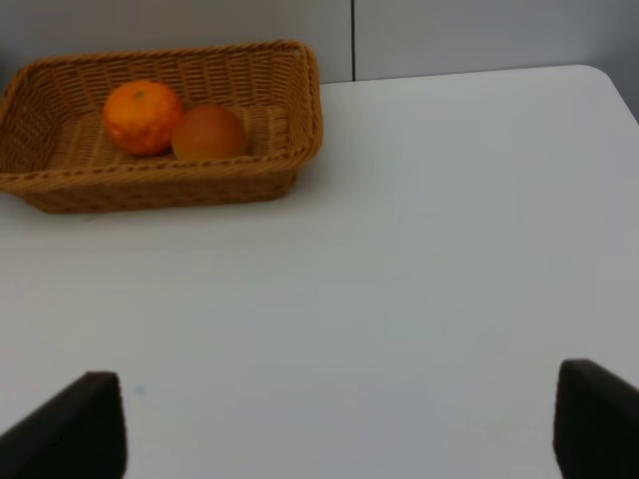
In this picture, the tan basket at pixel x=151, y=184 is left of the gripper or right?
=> left
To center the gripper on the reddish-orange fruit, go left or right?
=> left
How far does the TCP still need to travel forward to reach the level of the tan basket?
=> 15.2 inches
